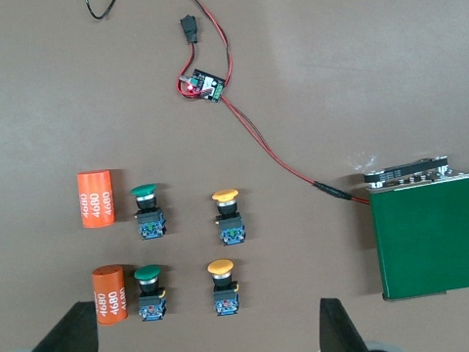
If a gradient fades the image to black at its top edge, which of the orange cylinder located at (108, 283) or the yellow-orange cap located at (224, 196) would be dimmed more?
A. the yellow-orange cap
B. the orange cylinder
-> A. the yellow-orange cap
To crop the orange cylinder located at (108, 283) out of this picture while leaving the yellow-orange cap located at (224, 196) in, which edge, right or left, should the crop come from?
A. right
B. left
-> B. left
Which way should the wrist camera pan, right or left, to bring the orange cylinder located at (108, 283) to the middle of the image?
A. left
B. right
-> A. left
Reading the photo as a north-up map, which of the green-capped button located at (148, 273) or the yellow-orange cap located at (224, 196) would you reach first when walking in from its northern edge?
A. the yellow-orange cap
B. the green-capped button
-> A. the yellow-orange cap
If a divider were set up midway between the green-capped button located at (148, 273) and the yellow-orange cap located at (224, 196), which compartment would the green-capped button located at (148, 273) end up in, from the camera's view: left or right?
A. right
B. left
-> B. left
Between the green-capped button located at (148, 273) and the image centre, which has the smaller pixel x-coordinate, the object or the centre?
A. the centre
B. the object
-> B. the object
